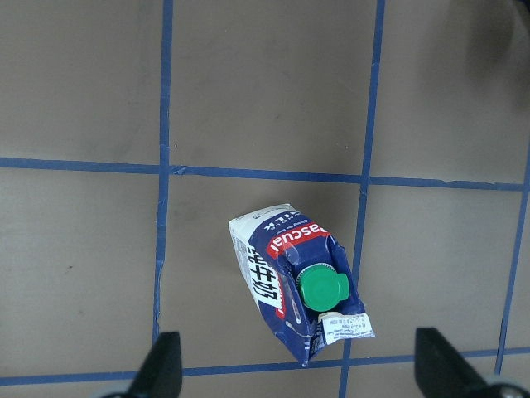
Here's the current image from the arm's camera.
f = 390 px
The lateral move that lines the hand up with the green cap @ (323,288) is 28 mm right.
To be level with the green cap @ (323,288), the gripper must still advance 110 mm.
